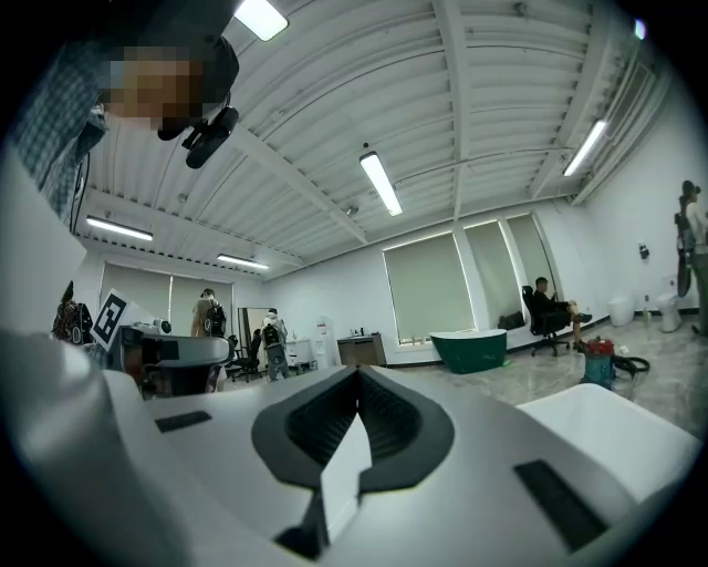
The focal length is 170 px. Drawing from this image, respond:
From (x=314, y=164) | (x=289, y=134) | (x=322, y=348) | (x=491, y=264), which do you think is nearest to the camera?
(x=289, y=134)

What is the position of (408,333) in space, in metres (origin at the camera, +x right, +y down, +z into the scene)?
(1.163, 1.144, 3.558)

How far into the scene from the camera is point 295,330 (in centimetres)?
468.4

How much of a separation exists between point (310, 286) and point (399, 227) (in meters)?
2.88

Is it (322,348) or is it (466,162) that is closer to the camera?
(466,162)

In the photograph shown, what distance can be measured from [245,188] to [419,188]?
271.9 cm

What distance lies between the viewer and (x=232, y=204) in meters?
2.15

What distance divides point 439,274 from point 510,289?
151.7 cm

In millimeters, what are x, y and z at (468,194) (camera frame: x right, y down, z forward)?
(2119, -1674, 2610)

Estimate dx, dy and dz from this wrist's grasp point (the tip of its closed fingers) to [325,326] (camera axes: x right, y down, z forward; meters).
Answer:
(-0.793, 1.077, 4.120)

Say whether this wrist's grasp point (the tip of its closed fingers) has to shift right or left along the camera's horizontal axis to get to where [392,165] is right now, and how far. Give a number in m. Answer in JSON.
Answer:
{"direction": "right", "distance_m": 0.504}

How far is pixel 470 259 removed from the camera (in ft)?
10.11

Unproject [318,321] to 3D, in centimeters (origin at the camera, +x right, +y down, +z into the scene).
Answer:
(-101.1, 102.5, 426.5)

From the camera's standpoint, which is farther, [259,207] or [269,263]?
[269,263]

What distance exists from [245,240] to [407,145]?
347.8 cm

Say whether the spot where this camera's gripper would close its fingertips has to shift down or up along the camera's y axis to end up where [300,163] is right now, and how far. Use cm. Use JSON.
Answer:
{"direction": "up", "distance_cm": 153.0}

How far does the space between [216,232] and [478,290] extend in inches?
208.80

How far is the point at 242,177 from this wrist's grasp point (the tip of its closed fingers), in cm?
265.8

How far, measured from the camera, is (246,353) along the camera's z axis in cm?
383.0

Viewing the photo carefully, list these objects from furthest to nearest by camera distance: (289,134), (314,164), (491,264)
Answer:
(491,264) > (314,164) > (289,134)

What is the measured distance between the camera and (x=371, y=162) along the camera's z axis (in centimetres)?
158.8

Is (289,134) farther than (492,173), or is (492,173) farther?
(492,173)

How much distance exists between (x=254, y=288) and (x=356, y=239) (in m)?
3.74

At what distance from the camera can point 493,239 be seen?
9.467ft

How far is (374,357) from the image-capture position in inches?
122.67

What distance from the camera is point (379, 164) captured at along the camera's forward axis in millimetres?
1603

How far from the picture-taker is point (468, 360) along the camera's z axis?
88.69 inches
